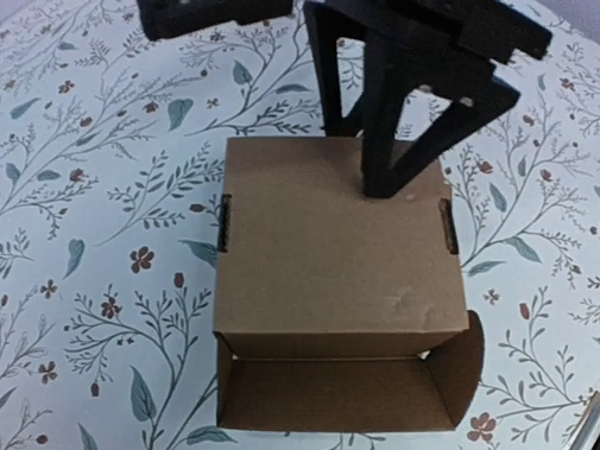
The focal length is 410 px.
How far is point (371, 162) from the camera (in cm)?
16.3
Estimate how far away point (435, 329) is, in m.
0.164
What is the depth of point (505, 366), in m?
0.217
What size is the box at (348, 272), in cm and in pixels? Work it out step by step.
Real size ≈ 14.4 cm
Edges: (348, 138), (348, 430)
Size in the image = 430 - 138 = 292 px
